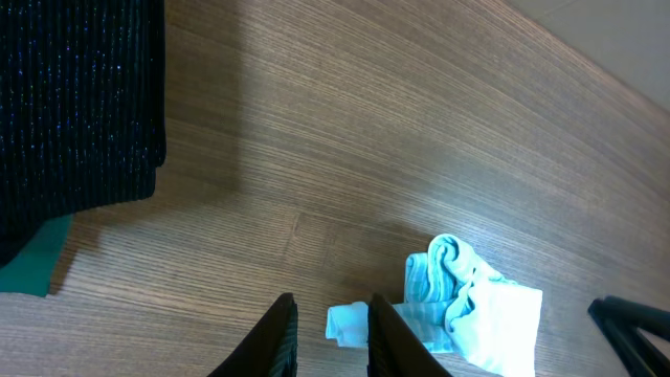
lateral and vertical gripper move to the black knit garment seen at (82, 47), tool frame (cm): left 9.1 / up 6.5
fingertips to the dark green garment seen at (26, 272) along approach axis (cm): 9.3
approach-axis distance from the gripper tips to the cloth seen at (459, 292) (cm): 16.3
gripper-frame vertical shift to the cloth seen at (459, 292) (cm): down 14.6
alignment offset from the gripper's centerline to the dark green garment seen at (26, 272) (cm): left 19.1 / down 6.6
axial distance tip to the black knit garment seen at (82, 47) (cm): 6.1
